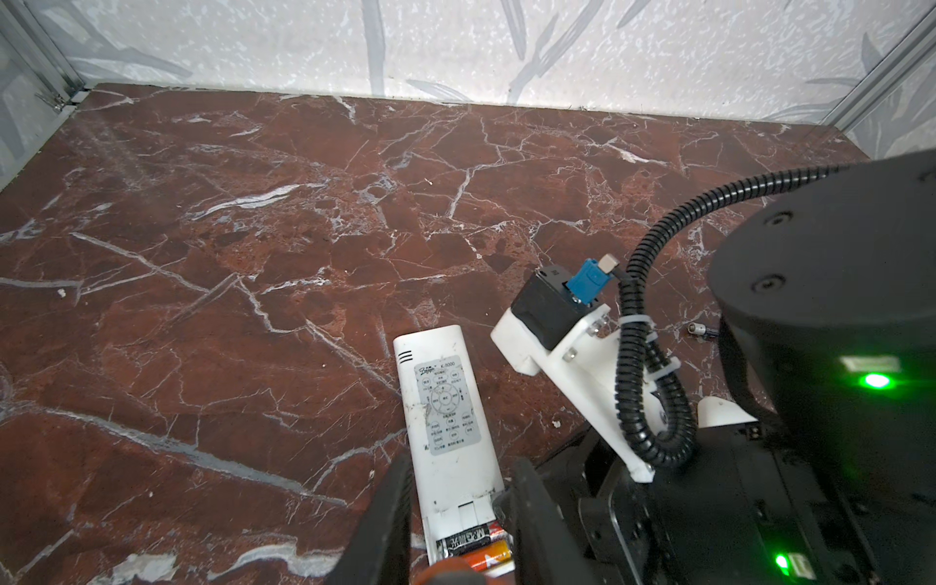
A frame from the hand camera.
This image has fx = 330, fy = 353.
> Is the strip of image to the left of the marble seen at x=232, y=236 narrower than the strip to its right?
yes
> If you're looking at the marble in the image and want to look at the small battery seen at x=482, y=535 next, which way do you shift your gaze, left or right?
right
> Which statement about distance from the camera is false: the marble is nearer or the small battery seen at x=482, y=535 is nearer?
the marble is nearer
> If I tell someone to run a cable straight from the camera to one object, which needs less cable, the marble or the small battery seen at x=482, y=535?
the small battery
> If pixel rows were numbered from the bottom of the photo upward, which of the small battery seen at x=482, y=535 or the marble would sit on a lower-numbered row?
the small battery
